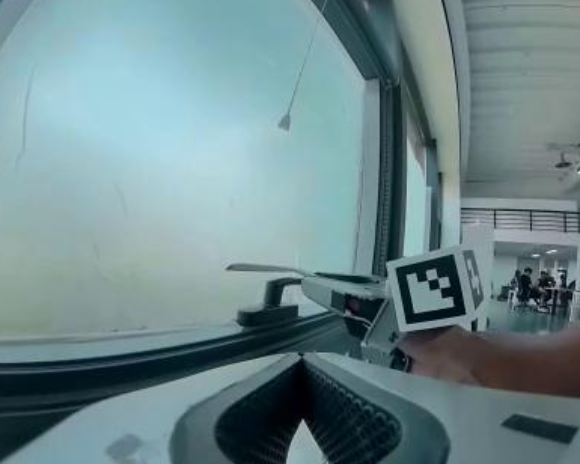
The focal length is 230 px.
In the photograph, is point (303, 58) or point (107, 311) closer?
point (107, 311)

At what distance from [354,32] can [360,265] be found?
2.179ft

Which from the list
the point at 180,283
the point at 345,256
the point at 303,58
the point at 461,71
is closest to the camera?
the point at 180,283

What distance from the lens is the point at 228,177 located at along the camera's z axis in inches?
12.30

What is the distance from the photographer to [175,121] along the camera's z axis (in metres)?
0.25

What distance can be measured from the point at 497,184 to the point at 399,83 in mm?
3782

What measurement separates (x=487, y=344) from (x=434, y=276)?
0.09 metres

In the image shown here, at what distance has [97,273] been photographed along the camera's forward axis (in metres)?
0.19

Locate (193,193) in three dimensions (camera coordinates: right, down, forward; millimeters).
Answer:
(-120, -48, 272)

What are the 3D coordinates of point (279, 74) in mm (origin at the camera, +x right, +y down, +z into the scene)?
(-21, -299, 387)

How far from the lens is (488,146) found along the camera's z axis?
7.124 feet

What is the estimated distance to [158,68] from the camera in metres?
0.22

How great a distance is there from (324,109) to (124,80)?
431mm

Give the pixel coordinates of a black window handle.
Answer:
(265, 305)

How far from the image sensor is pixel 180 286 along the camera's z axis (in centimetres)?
25.8

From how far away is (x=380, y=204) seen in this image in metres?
0.65

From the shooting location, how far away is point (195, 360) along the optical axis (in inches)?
8.21

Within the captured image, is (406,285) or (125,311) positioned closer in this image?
(406,285)
